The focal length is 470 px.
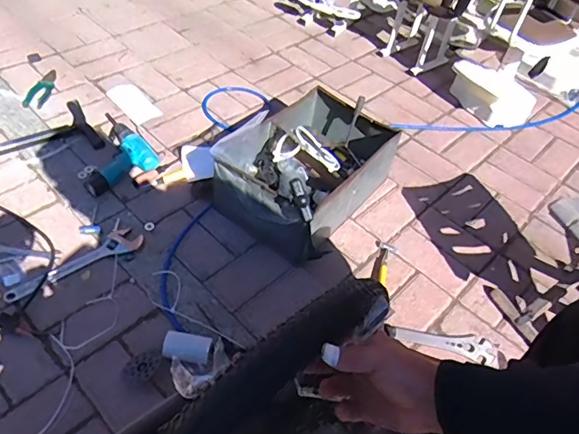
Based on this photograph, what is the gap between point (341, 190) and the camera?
1033mm

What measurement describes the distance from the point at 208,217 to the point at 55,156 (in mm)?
426

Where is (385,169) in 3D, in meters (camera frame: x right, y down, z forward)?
(0.260, -0.129, 1.279)

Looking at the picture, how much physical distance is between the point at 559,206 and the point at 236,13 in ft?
4.507

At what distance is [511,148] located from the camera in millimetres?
1418

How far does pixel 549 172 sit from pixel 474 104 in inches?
11.98

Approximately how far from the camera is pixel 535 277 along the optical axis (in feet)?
3.660

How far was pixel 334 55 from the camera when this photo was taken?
1665 millimetres

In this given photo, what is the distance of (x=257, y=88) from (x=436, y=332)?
2.978 feet

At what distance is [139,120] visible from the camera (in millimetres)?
1321

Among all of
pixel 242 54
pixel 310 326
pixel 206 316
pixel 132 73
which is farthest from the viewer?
pixel 242 54

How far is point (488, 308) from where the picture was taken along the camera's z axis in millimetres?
1052

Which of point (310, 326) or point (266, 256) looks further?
point (266, 256)

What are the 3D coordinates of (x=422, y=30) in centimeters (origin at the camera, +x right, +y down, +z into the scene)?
(49.7, -69.7, 176.3)

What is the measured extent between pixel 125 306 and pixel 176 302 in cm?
9.9

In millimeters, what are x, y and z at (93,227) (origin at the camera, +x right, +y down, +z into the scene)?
(-441, 24, 1064)

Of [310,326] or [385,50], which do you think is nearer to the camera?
[310,326]

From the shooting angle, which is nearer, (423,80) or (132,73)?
(132,73)

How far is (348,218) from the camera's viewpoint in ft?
3.852

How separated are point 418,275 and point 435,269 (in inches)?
1.90

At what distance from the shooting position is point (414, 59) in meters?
1.633

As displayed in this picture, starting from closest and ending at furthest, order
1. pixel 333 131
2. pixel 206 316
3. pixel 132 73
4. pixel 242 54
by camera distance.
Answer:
pixel 206 316, pixel 333 131, pixel 132 73, pixel 242 54

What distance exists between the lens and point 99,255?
1019 mm
